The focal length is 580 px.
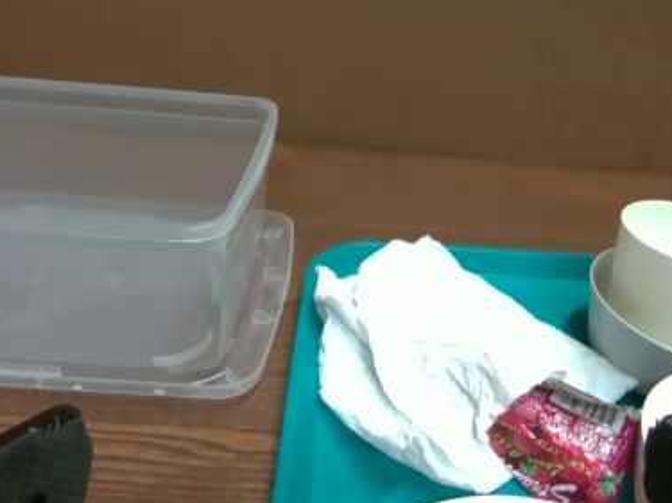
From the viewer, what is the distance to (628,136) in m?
0.589

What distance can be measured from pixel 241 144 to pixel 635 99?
0.408 meters

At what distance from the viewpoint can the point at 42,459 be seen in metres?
0.085

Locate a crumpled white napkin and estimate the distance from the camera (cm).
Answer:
(413,364), 30.6 cm

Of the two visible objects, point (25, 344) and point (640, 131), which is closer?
point (25, 344)

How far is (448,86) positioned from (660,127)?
9.03 inches

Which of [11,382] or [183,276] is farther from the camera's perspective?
[11,382]

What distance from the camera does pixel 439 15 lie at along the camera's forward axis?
1.750 feet

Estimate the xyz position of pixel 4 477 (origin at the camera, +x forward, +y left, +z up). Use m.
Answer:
(0.077, 0.042, -0.029)

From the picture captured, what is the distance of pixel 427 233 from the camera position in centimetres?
47.1

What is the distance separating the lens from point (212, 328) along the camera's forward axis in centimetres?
31.1

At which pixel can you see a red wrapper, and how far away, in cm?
(567,443), 26.0 cm

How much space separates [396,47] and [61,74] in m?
0.334

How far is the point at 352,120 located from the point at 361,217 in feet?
0.504

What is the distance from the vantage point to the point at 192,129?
0.415 metres

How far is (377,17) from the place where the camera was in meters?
0.538

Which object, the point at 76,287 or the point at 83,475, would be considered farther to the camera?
the point at 76,287

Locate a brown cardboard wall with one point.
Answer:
(422,17)

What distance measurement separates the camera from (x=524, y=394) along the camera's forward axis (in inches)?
10.83

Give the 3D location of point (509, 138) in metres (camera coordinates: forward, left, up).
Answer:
(0.598, -0.183, 0.119)
